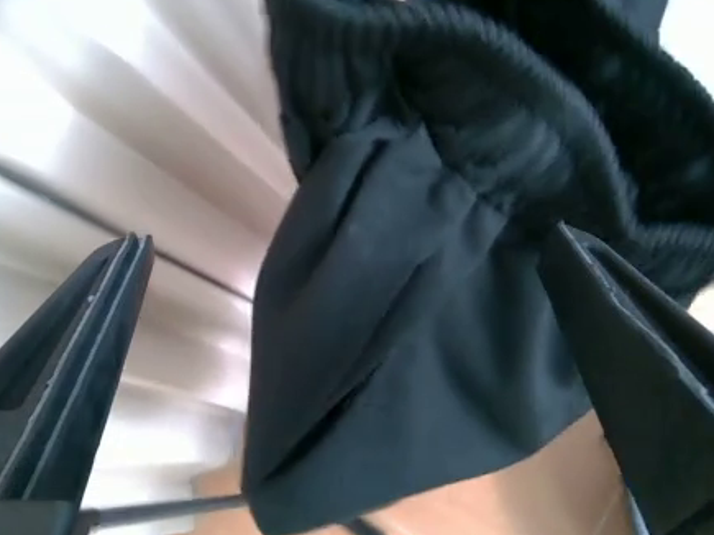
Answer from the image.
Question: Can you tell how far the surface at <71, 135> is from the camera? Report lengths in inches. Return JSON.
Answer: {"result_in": 28.0}

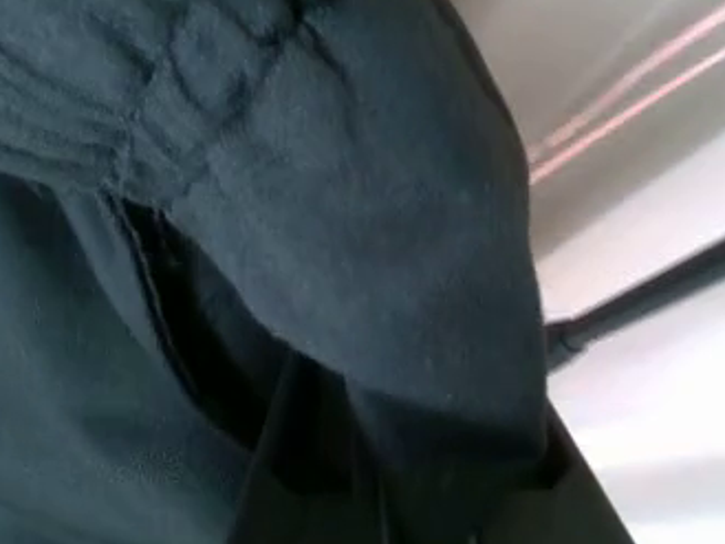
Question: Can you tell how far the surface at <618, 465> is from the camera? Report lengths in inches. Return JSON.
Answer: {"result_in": 37.4}

